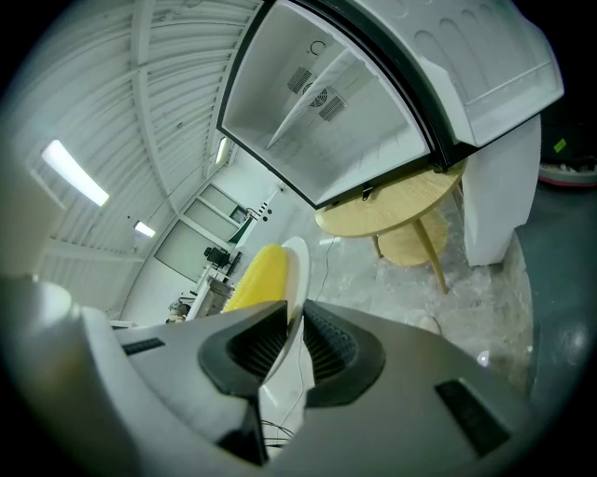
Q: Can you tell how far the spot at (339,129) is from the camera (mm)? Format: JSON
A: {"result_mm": 420}
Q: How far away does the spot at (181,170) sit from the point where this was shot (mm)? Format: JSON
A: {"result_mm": 2910}
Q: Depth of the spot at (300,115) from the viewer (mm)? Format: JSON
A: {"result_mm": 423}
